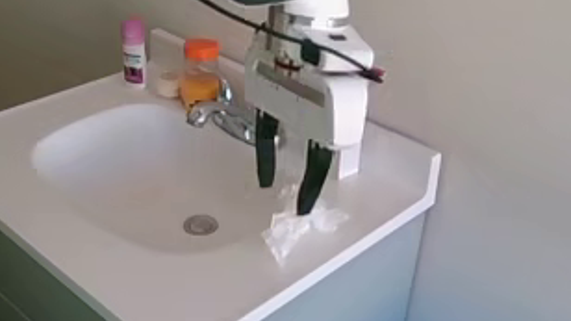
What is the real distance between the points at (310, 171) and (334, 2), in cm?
17.9
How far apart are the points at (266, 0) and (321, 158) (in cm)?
18.3
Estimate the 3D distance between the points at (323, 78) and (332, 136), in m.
0.059
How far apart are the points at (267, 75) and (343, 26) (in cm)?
11.6
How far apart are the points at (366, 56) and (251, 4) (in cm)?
12.9
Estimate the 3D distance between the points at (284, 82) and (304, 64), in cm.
7.3
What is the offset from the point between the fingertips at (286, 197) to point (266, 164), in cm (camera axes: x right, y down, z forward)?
-2.5, -4.1, 1.4
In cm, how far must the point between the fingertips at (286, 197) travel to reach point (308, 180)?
7.1
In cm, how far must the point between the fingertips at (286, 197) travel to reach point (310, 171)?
8.0
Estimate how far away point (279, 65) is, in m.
0.785
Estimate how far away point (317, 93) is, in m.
0.758
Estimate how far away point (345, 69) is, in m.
0.728
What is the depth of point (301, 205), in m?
0.822
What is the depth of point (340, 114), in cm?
73.2
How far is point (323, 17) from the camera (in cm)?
74.5
